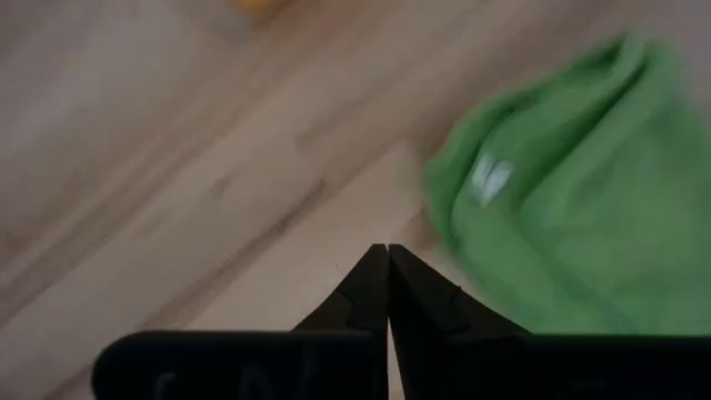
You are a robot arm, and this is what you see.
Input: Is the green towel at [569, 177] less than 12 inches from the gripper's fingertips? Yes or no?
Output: Yes.
